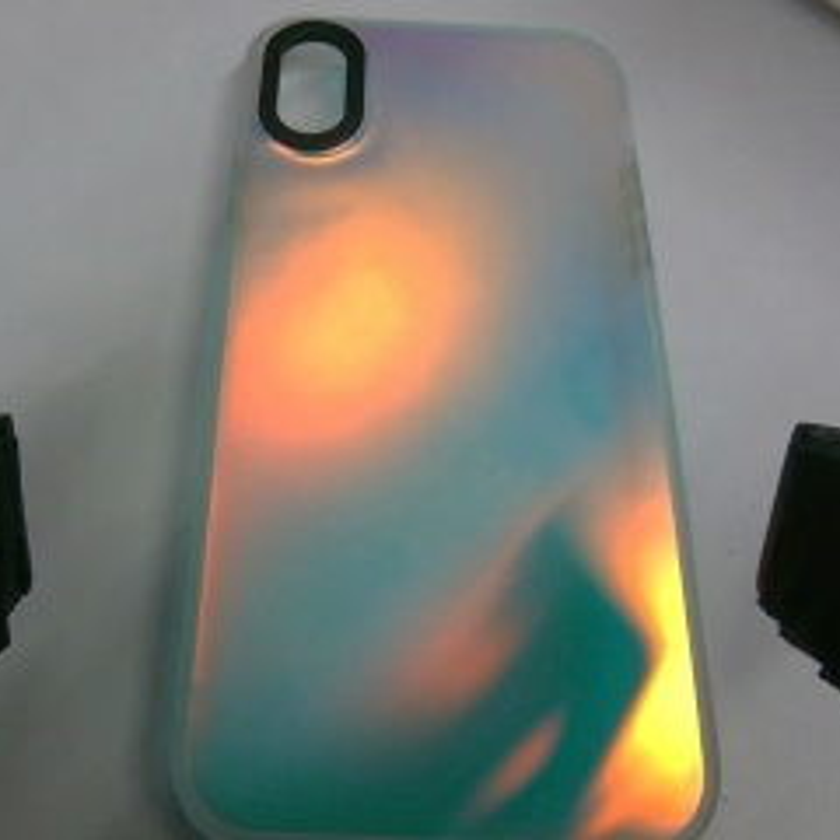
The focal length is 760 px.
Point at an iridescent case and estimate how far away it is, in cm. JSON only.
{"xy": [442, 673], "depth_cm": 11.4}
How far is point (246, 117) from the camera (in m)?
0.152
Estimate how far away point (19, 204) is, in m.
0.142
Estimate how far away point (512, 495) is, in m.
0.125
